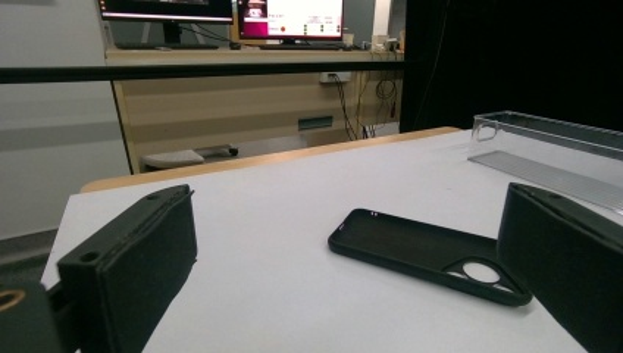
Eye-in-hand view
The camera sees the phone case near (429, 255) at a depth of 289 mm.
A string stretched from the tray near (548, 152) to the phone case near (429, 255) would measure 275 mm.
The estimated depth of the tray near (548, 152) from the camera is 427 mm.
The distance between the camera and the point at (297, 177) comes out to 453 mm.
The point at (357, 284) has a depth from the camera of 253 mm.
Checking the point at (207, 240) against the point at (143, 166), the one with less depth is the point at (207, 240).
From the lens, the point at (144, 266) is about 66 mm away.
